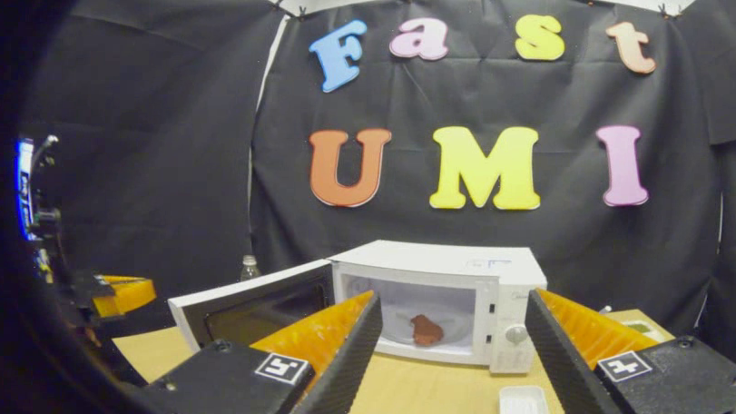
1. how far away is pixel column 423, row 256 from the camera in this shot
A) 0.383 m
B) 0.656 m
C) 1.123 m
B
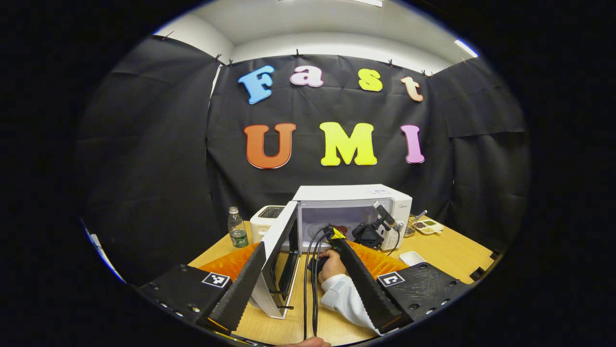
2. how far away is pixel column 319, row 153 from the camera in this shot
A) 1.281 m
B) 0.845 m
B
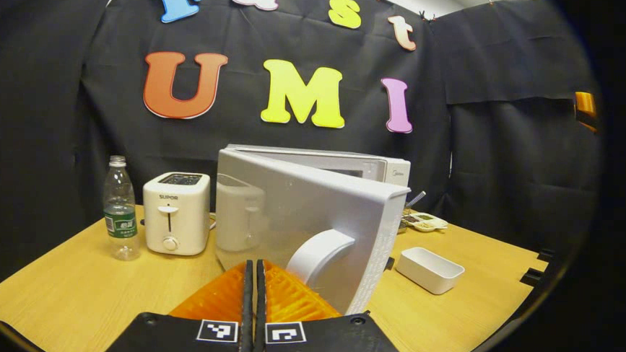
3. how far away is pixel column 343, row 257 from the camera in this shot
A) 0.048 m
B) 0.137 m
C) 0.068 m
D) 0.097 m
B
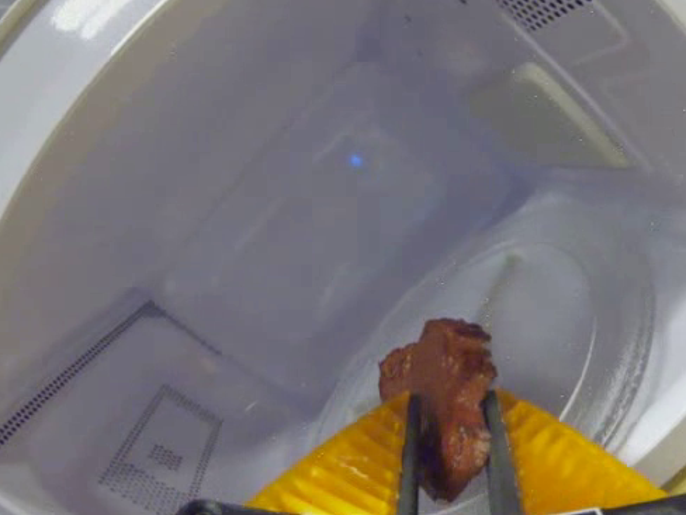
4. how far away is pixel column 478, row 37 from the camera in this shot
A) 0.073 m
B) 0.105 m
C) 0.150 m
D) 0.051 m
C
